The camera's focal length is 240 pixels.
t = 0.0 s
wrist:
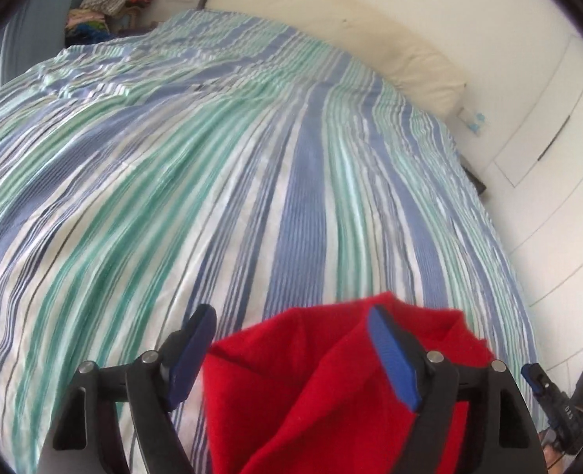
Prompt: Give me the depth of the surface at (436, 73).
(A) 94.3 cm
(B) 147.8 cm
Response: A

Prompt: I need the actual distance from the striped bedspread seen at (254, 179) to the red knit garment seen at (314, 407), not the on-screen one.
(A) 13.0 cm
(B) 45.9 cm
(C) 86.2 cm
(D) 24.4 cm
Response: D

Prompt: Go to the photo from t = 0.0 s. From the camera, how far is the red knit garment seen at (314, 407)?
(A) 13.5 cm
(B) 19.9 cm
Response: A

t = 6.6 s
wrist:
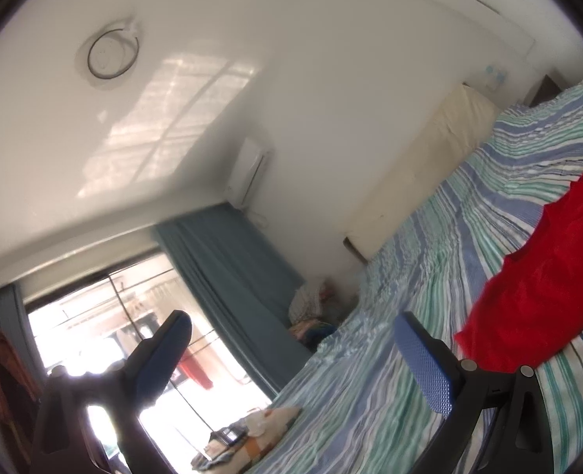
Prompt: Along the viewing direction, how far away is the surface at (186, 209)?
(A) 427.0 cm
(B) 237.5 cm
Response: B

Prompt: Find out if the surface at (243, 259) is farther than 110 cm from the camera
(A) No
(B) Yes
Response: B

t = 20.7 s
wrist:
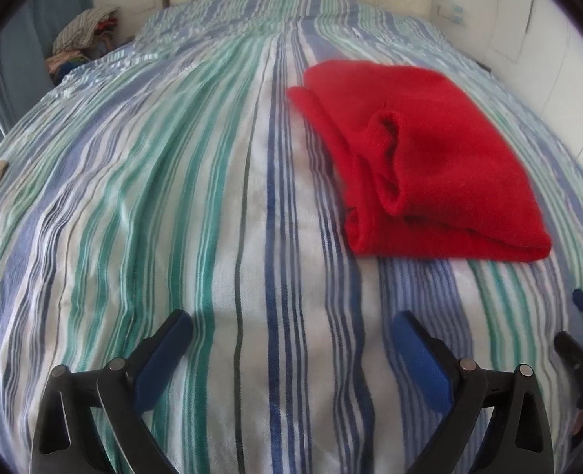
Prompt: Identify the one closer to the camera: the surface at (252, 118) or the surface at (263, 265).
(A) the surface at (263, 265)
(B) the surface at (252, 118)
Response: A

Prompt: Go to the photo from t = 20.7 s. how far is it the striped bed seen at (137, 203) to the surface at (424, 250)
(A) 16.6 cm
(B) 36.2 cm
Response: A

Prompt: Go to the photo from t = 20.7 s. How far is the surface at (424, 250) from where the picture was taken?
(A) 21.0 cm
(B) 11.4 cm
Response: B

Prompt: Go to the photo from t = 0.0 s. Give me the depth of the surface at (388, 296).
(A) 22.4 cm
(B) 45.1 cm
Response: A

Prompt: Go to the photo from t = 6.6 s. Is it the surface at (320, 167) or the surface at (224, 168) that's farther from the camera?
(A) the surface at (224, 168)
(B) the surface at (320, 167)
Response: A

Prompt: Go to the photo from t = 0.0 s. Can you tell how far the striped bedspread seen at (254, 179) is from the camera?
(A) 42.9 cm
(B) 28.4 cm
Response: B

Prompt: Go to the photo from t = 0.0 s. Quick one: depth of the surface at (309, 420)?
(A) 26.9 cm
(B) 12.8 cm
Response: B

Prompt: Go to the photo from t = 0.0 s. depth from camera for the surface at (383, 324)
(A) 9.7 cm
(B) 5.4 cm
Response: A

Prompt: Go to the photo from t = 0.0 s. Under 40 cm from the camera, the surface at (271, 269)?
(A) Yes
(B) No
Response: A

